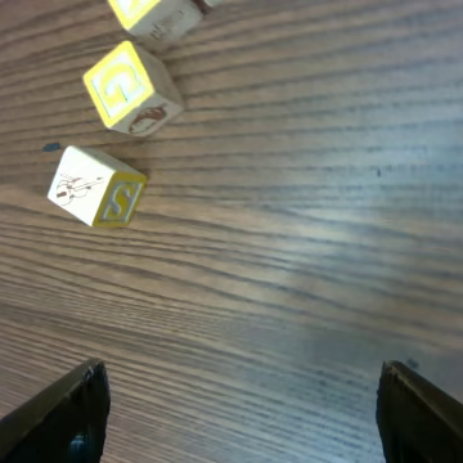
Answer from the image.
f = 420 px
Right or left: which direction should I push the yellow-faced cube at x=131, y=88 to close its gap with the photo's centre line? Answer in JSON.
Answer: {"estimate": "right"}
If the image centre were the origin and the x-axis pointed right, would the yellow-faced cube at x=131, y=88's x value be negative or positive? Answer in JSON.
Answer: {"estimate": "negative"}
